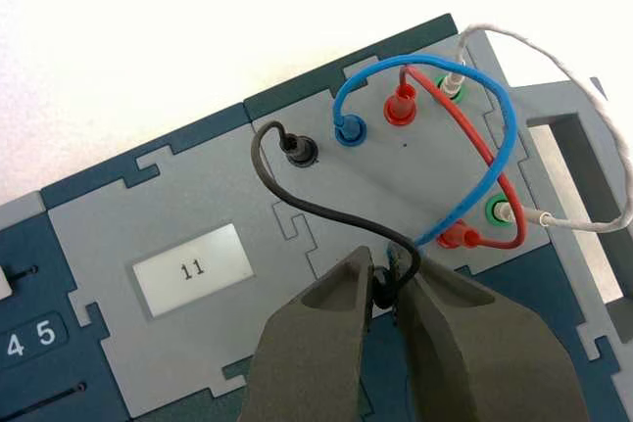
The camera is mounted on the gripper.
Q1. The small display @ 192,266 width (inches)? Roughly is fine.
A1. Around 1 in

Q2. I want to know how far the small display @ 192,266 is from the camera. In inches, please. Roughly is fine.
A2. Around 7 in

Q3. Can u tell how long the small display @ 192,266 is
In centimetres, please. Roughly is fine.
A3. Around 5 cm

